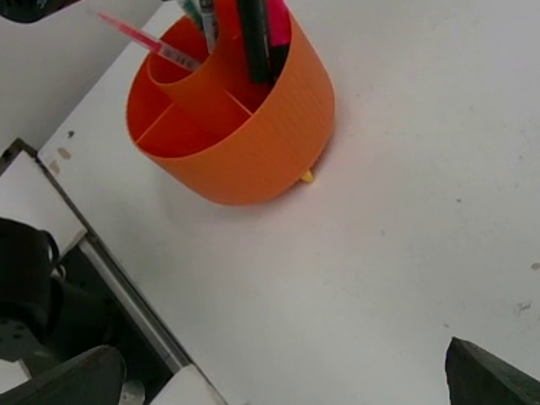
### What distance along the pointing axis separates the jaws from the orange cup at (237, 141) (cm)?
23.1 centimetres from the fingertips.

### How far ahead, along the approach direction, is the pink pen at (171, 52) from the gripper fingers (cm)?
It's 29.6 centimetres.

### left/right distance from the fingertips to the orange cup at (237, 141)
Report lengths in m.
It comes to 0.037 metres to the left.

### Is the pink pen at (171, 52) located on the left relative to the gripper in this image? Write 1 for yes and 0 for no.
1

